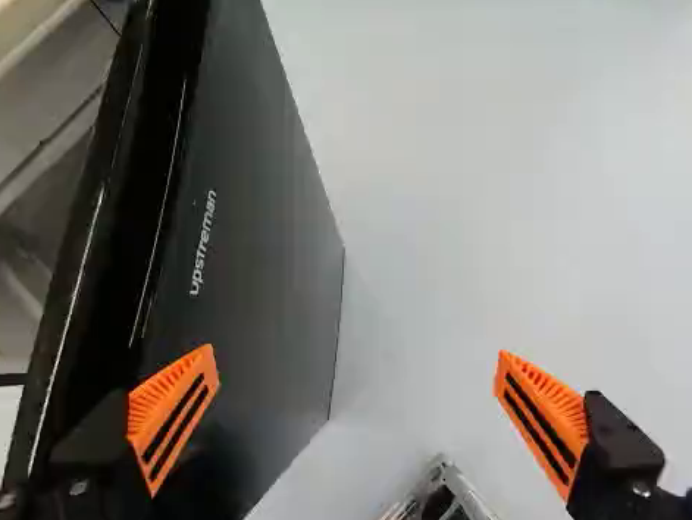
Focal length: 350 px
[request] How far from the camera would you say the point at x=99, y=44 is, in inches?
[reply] I'd estimate 13.9 inches.
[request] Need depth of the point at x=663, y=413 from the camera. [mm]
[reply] Close to 807 millimeters.
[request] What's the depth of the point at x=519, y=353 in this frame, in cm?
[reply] I'd say 88.0 centimeters.
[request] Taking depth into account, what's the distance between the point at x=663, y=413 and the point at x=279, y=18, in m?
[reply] approx 1.652 meters
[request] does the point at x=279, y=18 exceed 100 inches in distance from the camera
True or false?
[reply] false
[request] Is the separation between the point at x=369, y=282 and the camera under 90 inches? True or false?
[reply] true
